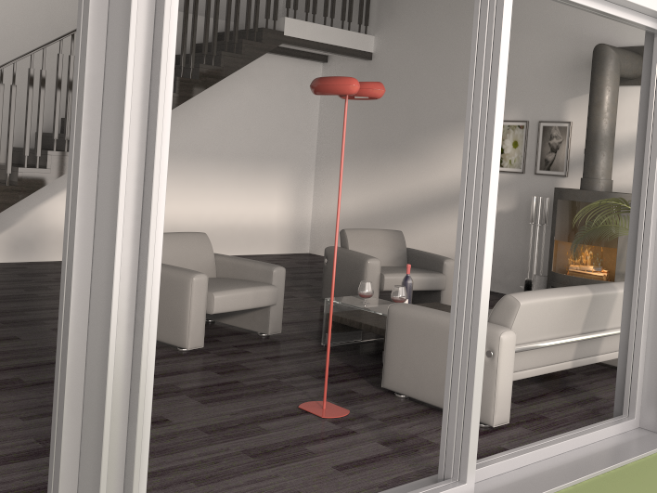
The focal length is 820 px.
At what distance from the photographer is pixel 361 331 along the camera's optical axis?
6.30 m

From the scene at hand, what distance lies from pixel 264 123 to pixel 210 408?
6900mm

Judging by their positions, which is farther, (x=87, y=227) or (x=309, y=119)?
(x=309, y=119)

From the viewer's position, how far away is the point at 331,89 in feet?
13.8

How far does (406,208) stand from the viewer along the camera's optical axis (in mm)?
10262

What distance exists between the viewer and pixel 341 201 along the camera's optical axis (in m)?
11.1

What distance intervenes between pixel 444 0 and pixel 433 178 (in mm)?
2157

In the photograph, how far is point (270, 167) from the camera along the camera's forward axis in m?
11.0

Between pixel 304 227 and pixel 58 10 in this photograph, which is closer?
pixel 58 10

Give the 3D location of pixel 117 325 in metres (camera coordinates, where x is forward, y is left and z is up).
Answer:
(2.28, 0.58, -0.21)

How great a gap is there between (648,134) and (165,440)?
295cm

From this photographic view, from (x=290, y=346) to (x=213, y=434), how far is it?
194 cm

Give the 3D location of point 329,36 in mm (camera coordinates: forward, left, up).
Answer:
(10119, -17, 2621)

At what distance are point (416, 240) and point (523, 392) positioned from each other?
16.6 ft

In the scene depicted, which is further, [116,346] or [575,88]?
[575,88]

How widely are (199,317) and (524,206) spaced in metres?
4.65

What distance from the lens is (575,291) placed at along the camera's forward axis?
4792 mm

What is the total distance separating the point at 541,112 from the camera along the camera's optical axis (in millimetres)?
8763

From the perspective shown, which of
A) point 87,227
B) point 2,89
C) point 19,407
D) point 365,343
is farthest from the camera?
point 2,89

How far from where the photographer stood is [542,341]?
469 cm

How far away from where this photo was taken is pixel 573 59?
8.46 m

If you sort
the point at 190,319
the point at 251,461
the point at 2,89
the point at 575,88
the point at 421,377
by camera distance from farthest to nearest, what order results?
the point at 575,88 → the point at 2,89 → the point at 190,319 → the point at 421,377 → the point at 251,461

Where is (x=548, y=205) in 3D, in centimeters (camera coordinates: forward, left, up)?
(834, -224, 42)
